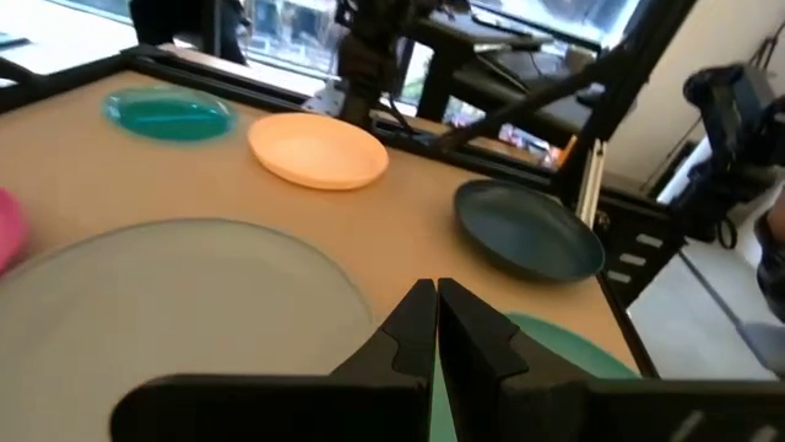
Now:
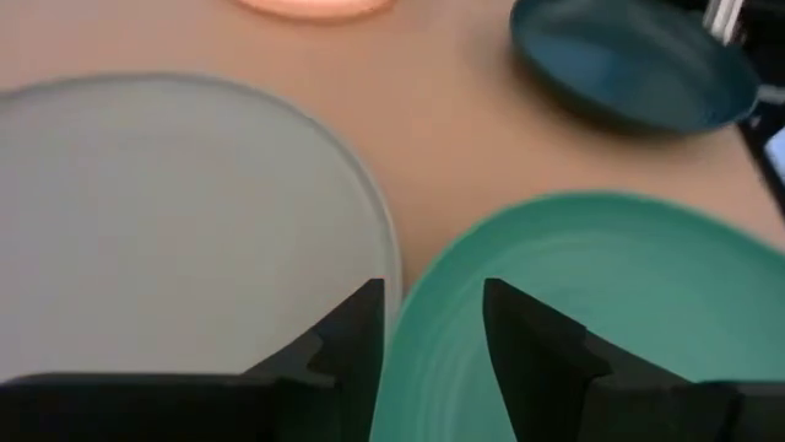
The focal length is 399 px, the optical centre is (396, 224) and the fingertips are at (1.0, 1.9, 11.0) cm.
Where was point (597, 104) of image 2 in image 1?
[507, 261]
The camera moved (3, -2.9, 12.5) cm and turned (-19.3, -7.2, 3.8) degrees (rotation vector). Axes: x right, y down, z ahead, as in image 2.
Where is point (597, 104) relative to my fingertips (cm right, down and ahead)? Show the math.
Same point in image 1: (507, 261)
Lens distortion: small, but the parallax is too slight for a reliable depth
Estimated depth ≈ 27.1 cm
Right of the camera ≈ 13.9 cm
Down from the camera ≈ -8.2 cm
Offset = (right, down, depth) - fingertips = (13.9, -8.2, 27.1) - (1.0, 1.9, 11.0) = (12.9, -10.1, 16.1) cm
Would the fingertips close on that exact spot? no
